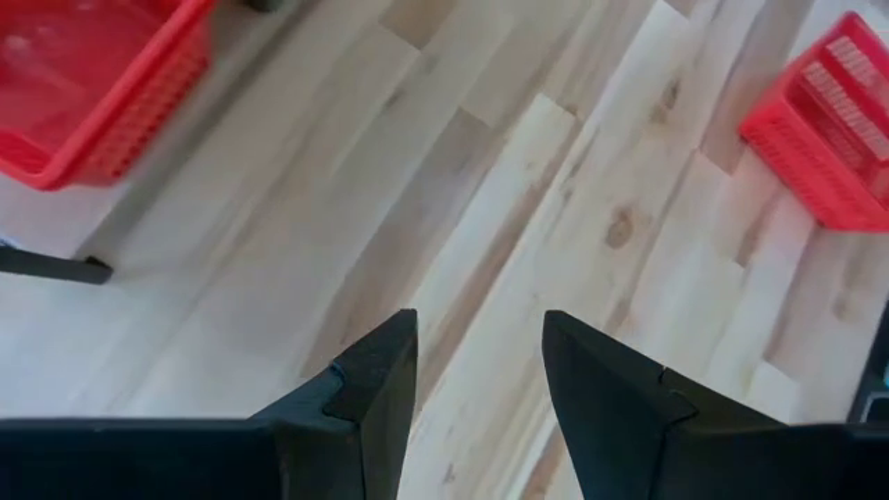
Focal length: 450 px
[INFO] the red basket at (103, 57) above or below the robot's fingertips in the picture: Above
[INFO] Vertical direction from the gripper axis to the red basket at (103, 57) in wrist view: Up
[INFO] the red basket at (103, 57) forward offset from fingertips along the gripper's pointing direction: 168 mm
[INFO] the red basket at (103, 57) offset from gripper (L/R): Left: 199 mm
